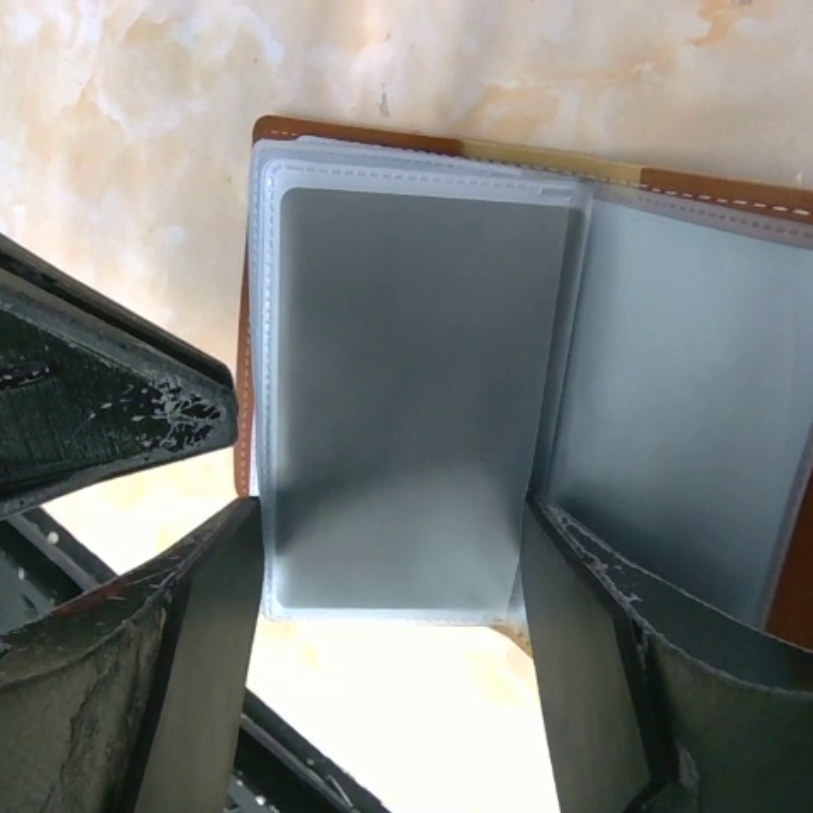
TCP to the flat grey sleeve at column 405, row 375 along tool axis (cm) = 1.2
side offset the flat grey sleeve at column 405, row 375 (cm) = right by 0.3
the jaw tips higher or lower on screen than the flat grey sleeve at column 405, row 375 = lower
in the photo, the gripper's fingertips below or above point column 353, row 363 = below
